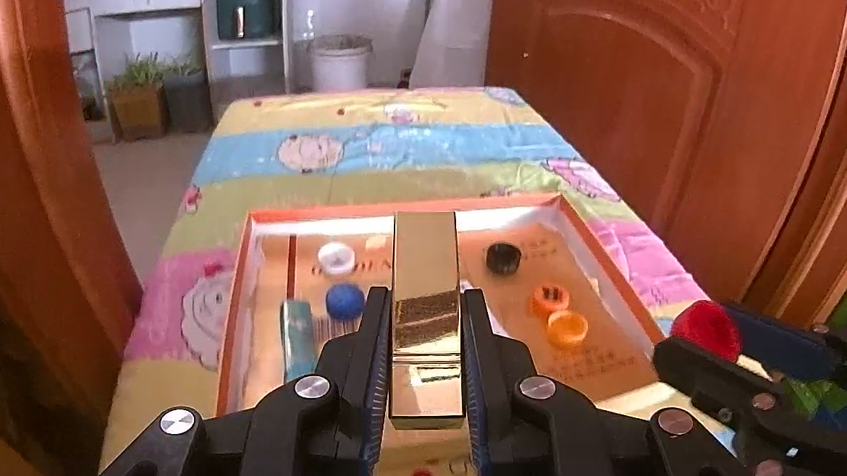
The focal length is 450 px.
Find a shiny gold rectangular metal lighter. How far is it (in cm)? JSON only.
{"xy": [427, 295], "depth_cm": 11.2}
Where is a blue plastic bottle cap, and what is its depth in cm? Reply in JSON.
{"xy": [347, 298], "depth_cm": 32.2}
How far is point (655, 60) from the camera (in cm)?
69.1
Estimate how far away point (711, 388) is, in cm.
10.6
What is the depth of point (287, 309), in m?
0.31
